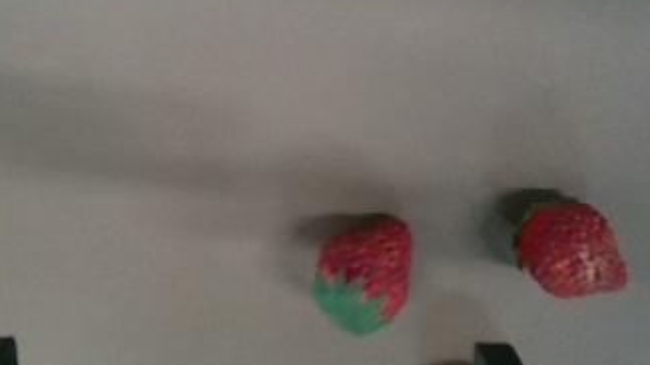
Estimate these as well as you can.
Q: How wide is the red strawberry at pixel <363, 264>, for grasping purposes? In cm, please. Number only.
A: 2.8
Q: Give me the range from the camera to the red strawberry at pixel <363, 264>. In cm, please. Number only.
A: 24.0
